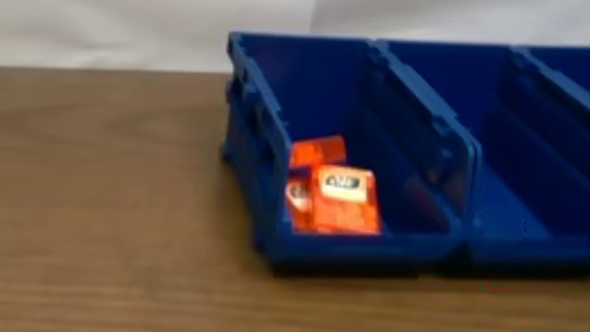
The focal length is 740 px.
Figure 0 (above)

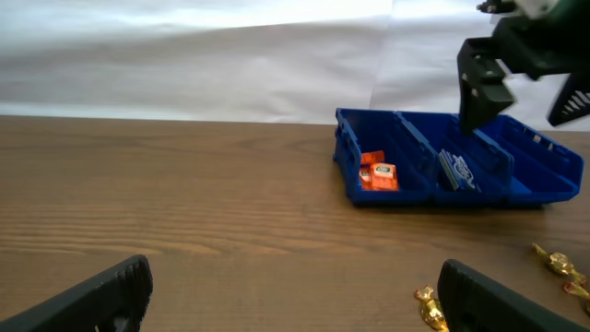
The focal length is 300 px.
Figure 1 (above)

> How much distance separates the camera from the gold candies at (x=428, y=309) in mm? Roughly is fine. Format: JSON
{"value_mm": 273}
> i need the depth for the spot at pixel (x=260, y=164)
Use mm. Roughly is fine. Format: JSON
{"value_mm": 483}
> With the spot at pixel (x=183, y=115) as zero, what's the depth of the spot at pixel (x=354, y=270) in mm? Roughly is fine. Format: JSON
{"value_mm": -292}
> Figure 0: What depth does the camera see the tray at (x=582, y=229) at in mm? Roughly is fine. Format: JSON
{"value_mm": 468}
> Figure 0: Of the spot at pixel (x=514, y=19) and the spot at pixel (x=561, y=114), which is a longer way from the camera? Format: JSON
{"value": "spot at pixel (x=514, y=19)"}
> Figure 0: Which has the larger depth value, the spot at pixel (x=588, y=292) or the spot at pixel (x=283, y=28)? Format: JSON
{"value": "spot at pixel (x=283, y=28)"}
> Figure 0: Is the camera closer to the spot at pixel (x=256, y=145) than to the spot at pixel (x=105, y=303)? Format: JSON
{"value": false}
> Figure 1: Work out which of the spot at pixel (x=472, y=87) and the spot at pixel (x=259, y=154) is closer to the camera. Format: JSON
{"value": "spot at pixel (x=472, y=87)"}
